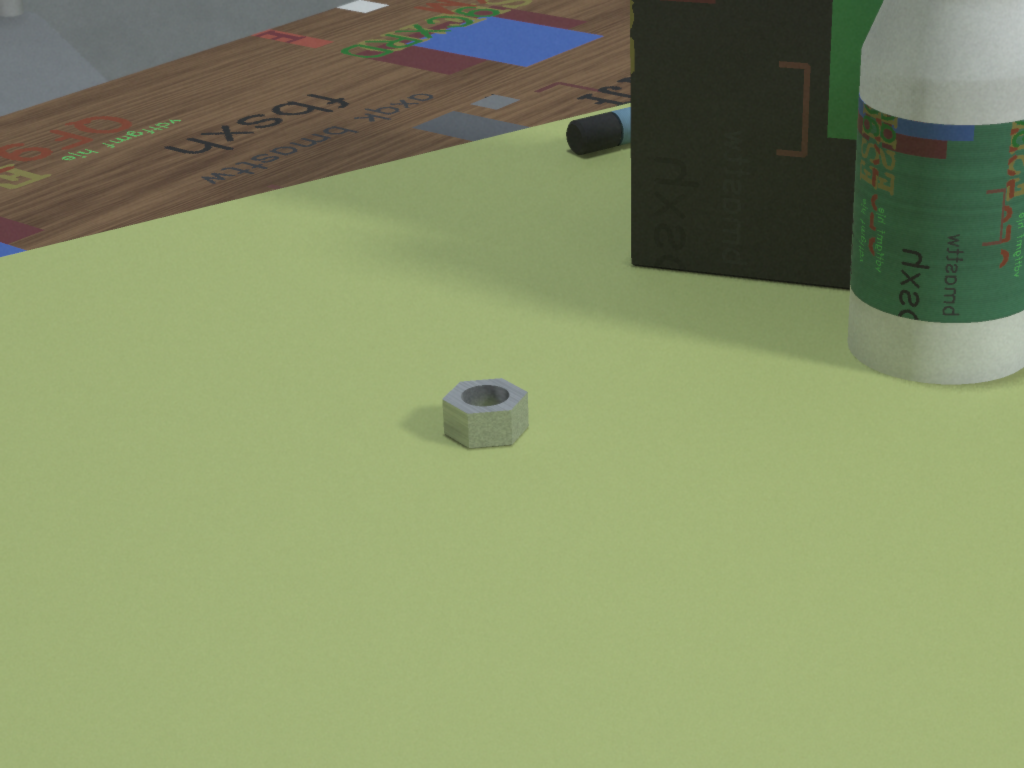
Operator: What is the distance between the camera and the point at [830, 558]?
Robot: Roughly 36.7 centimetres from the viewpoint.
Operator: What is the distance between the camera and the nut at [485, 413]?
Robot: Roughly 40.8 centimetres from the viewpoint.
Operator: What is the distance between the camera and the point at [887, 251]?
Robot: Roughly 42.7 centimetres from the viewpoint.
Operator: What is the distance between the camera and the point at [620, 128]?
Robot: Roughly 58.3 centimetres from the viewpoint.
